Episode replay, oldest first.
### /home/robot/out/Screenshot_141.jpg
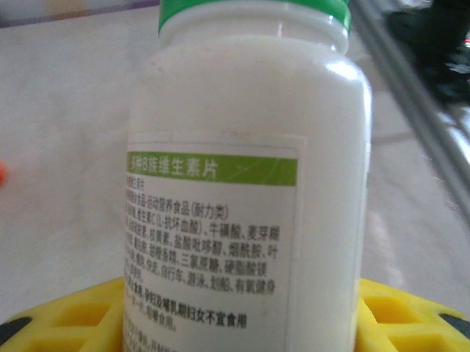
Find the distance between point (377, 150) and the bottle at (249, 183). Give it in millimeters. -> 298
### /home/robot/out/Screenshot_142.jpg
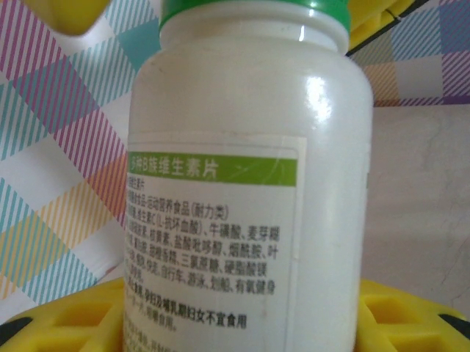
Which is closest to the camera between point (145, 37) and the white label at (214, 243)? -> white label at (214, 243)
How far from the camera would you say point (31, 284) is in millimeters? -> 461
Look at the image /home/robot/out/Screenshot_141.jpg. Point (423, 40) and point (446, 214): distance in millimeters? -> 239
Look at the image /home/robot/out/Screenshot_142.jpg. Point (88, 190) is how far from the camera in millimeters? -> 494
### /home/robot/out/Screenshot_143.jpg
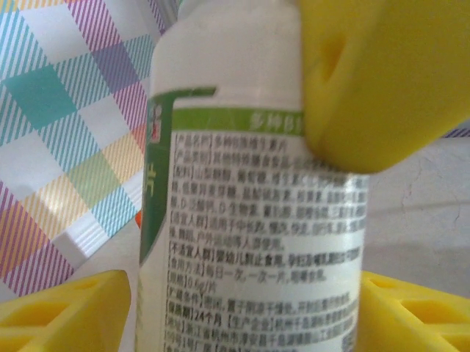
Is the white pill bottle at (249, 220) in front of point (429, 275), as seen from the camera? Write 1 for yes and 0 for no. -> 1
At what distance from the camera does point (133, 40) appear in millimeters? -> 668
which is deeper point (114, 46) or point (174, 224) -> point (114, 46)
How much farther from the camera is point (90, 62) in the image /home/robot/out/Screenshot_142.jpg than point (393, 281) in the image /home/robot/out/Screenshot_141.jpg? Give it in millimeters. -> 247
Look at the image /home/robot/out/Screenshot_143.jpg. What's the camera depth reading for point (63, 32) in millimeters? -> 538
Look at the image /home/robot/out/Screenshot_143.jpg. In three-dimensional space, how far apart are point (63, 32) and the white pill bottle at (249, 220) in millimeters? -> 648
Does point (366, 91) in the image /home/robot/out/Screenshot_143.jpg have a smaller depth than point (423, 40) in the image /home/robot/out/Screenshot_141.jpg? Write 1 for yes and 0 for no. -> 1
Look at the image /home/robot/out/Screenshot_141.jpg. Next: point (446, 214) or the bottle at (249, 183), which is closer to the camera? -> bottle at (249, 183)
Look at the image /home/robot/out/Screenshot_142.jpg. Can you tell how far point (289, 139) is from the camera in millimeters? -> 42
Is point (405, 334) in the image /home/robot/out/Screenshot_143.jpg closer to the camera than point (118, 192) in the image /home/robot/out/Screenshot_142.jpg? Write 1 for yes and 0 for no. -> 1
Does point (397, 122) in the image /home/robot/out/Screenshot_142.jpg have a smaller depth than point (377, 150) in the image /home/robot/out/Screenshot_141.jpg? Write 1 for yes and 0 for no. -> 0
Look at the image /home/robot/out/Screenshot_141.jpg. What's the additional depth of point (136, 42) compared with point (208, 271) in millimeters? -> 443
